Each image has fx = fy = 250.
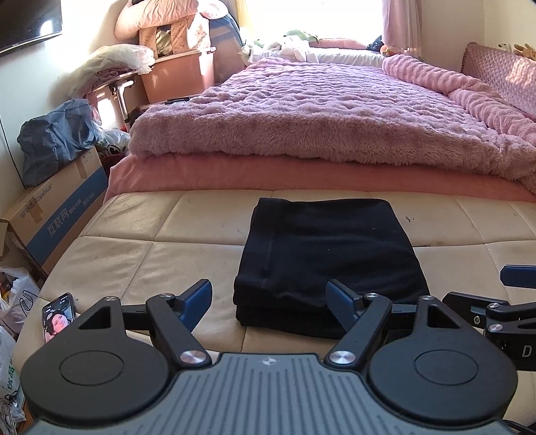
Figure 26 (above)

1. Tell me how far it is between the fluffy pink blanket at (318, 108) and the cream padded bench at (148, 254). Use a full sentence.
The fluffy pink blanket at (318, 108) and the cream padded bench at (148, 254) are 46.9 cm apart.
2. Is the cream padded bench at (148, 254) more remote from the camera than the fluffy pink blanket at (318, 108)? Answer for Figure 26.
nope
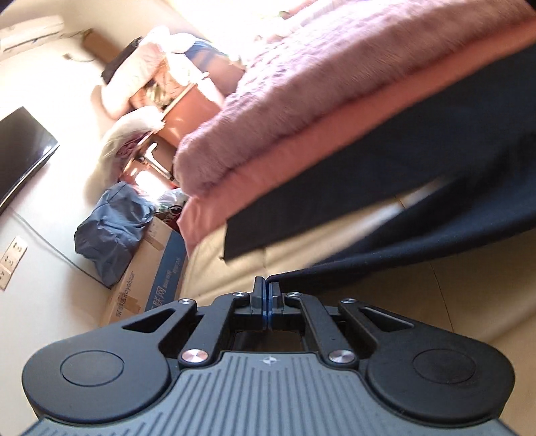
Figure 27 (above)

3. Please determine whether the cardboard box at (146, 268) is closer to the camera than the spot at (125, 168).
yep
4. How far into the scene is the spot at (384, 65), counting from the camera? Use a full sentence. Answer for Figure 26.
Measured from the camera, the spot at (384, 65) is 150.2 cm away.
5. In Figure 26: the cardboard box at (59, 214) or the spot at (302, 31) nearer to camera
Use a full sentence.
Of the cardboard box at (59, 214) and the spot at (302, 31), the shallower in depth is the cardboard box at (59, 214).
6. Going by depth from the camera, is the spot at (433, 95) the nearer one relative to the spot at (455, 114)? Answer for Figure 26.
nope
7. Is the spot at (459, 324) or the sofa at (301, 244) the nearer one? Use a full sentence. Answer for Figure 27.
Looking at the spot at (459, 324) and the sofa at (301, 244), the camera sits closer to the spot at (459, 324).
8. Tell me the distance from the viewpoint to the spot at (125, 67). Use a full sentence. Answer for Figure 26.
Relative to the camera, the spot at (125, 67) sits at a depth of 105.2 cm.
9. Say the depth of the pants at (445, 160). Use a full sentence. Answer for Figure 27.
The z-distance from the camera to the pants at (445, 160) is 22.3 cm.
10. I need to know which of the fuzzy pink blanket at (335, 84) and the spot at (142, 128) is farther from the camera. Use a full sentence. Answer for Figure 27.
Of the fuzzy pink blanket at (335, 84) and the spot at (142, 128), the more distant from the viewpoint is the spot at (142, 128).
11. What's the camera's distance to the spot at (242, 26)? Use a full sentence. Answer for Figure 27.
The camera is separated from the spot at (242, 26) by 168.6 cm.
